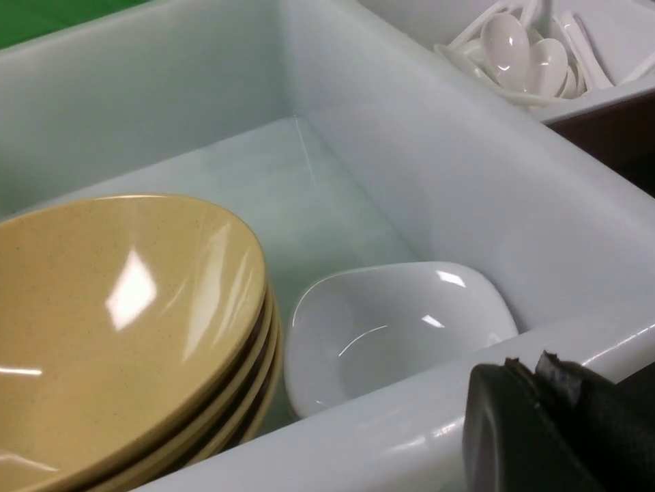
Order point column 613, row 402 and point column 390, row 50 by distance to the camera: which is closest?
point column 613, row 402
